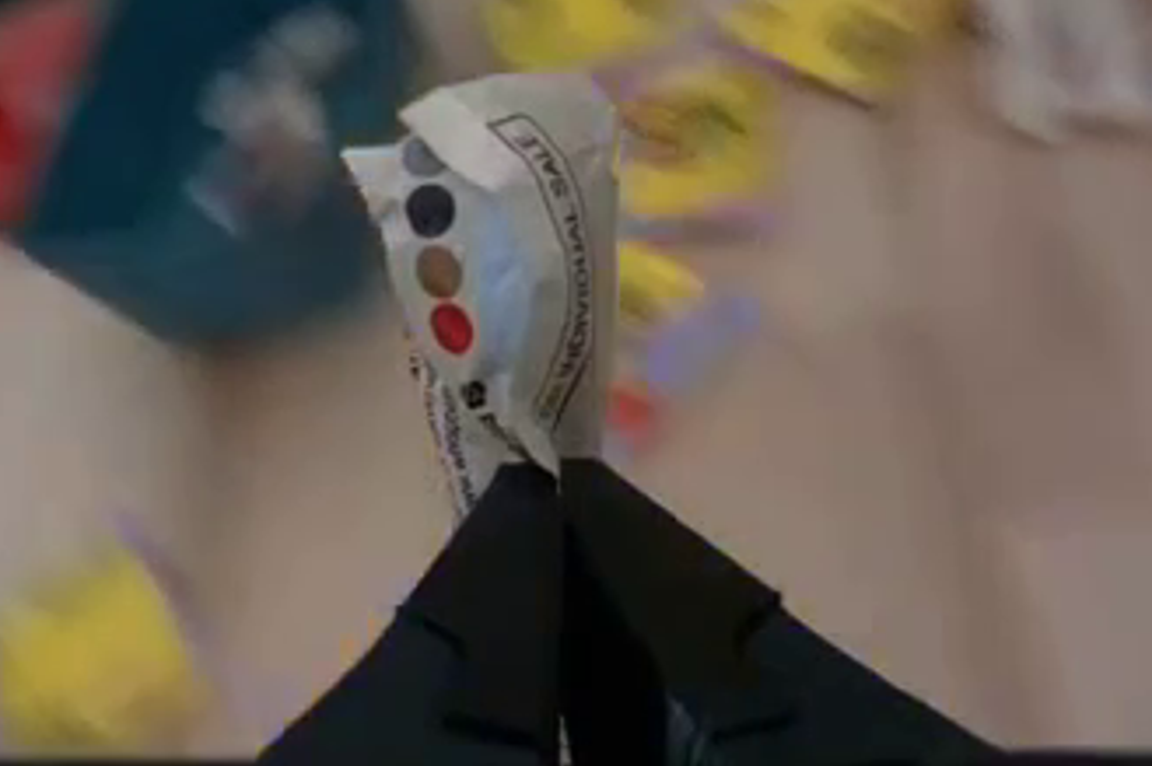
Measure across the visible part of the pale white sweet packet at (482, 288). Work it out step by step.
Real size ≈ 2.2 cm
Endpoints: (404, 313), (618, 246)
Size in pixels = √((618 − 404)² + (313 − 246)²) = 224 px
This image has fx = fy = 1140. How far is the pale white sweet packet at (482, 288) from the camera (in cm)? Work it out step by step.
Depth = focal length × real size ÷ size in pixels = 1140 × 2.2 ÷ 224 = 11.2 cm
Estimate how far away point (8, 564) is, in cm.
45.3
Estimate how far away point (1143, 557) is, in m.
0.30
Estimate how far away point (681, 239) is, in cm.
41.1
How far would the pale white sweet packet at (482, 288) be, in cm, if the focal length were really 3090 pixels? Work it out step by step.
Depth = focal length × real size ÷ size in pixels = 3090 × 2.2 ÷ 224 = 30.3 cm
